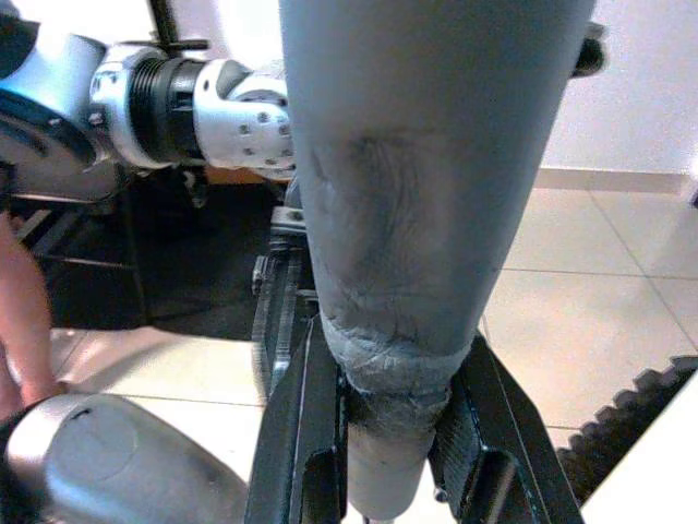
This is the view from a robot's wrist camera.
- How far does the camera sit from pixel (325, 411) in inches?
= 2.7
- Roughly how far is pixel (339, 385) from the taped grey handle seen at (414, 197) in the actual scene in inches?
= 1.3
- Is the taped grey handle seen at (414, 197) less than 2 inches out from the lens?
= nope
- Please report the distance between the lens and pixel (339, 385). (in inches)
= 2.9
